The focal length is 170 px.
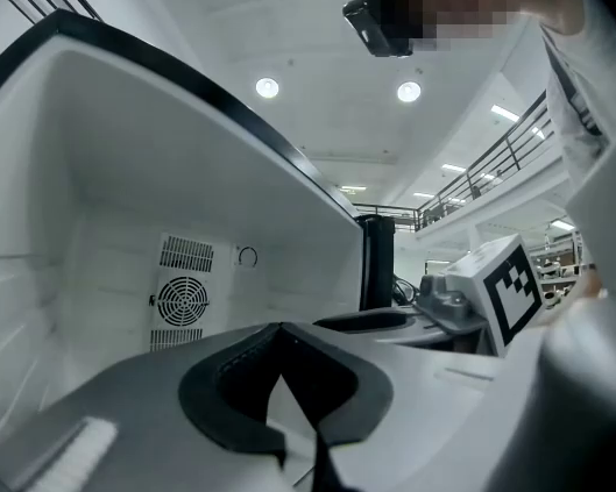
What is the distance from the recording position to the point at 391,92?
3585mm

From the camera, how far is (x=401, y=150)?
560.4 centimetres

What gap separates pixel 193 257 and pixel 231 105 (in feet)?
0.801

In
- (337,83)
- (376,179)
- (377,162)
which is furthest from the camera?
(376,179)

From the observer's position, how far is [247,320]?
33.6 cm

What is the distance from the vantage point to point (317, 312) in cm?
30.0

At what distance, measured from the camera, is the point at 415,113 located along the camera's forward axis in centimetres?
404.6

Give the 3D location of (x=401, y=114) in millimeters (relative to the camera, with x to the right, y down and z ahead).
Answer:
(2873, -3767, 4204)

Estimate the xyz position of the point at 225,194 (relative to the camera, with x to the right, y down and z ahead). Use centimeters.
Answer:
(-8.7, -5.5, 16.8)

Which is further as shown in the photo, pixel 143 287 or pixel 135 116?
pixel 143 287

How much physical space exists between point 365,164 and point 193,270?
7648mm

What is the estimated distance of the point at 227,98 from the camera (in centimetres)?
8.6

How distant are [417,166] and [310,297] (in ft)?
25.376

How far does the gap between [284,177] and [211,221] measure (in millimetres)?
173

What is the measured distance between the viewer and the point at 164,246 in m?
0.212

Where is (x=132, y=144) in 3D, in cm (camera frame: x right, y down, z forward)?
(-12.6, -7.5, 7.8)

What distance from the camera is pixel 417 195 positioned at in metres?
7.545

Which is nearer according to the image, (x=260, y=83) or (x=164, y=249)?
(x=164, y=249)

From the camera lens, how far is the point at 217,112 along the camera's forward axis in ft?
0.267

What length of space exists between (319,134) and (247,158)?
21.269 ft

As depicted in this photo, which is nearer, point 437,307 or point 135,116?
point 135,116

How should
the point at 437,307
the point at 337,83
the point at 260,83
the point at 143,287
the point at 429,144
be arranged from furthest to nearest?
the point at 429,144, the point at 337,83, the point at 260,83, the point at 143,287, the point at 437,307

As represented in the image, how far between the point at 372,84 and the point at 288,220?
5499mm
